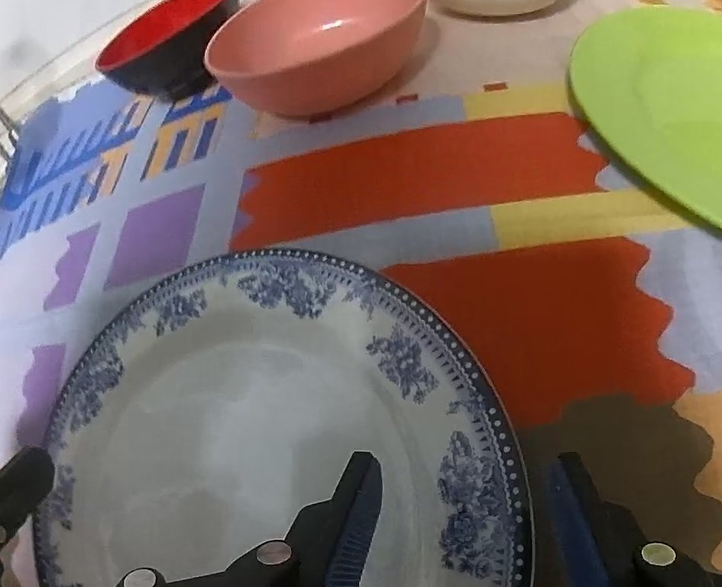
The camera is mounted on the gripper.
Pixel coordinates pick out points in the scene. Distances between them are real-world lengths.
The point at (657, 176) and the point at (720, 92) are 11.7 cm apart.
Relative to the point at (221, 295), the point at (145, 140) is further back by 11.2 cm.
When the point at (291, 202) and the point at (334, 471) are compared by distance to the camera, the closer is the point at (334, 471).
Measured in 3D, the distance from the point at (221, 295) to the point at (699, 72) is 28.2 cm.
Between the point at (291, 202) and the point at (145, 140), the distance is 16.2 cm.
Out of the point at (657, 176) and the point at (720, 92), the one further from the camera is the point at (720, 92).
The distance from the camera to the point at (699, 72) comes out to 20.2 cm.
